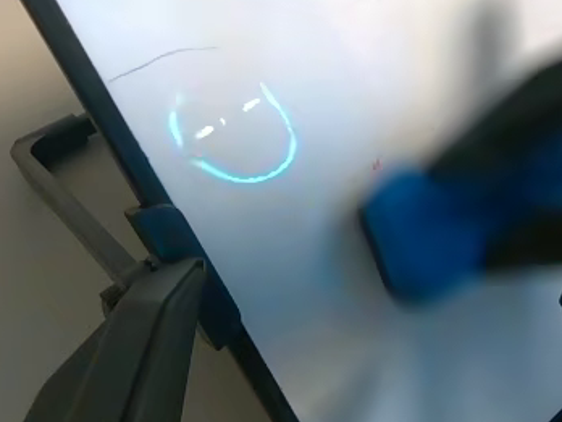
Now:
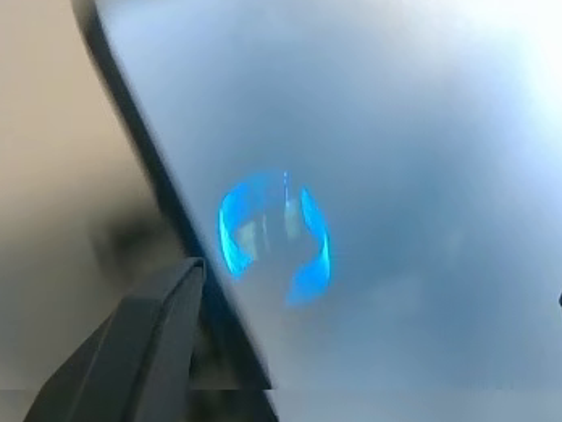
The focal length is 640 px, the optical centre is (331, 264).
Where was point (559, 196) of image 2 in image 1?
[541, 16]
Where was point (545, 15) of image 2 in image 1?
out of view
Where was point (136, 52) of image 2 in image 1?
out of view
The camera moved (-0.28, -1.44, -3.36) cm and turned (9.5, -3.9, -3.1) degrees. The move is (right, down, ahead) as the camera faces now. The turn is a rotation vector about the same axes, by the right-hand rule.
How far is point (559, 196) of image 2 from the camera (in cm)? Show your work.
In image 1: (541, 16)
Lens distortion: small
With the camera's turn undone = (541, 16) rotated by (-9.5, 3.9, 3.1) degrees = (589, 139)
Shift in y = 139 − 196 = -57 px
Pixels from centre = 139 − 264 = -125 px
Depth = (focal length × move down − pixels from centre × move ahead) ÷ shift = (640 × (-1.44) − (-125) × (-3.36)) ÷ (-57) = (-921.6 − 420) ÷ (-57) = -1341.6 ÷ (-57) = 23.5 cm
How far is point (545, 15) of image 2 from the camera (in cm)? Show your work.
In image 1: out of view, so can't triangulate
Estimated depth ≈ 22.1 cm
